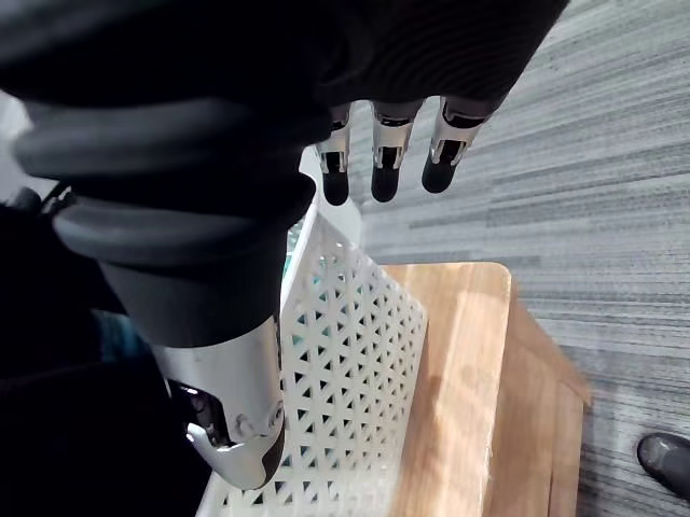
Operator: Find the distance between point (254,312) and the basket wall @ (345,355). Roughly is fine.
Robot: 0.15 m
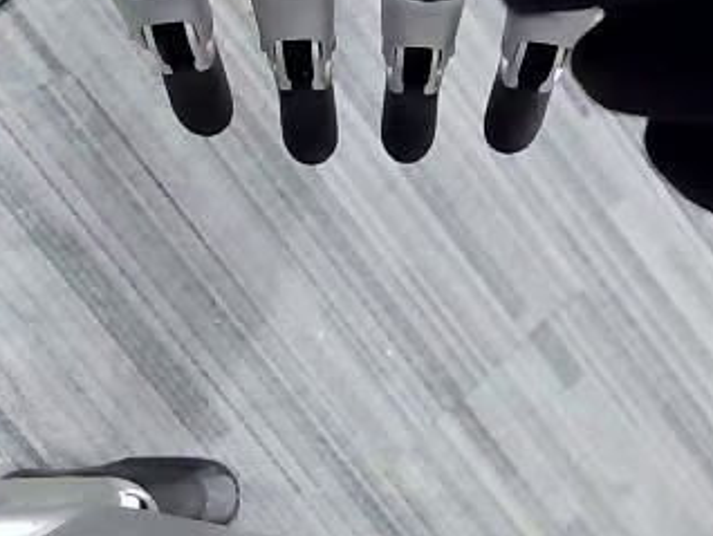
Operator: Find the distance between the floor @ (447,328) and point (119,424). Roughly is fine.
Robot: 0.30 m
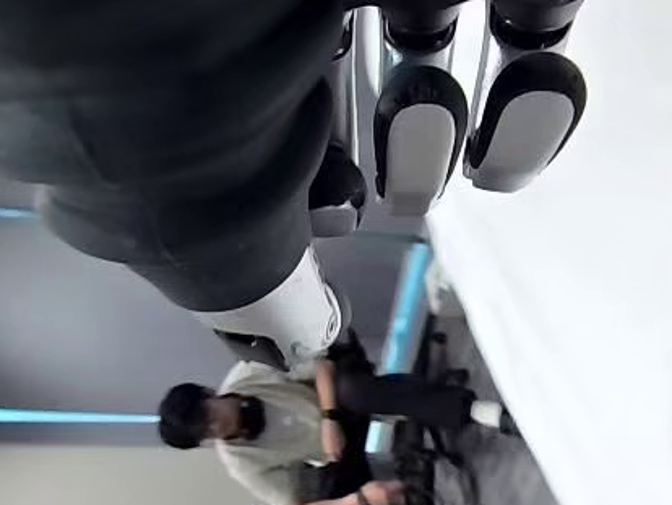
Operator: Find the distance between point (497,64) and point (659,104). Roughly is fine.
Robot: 0.20 m
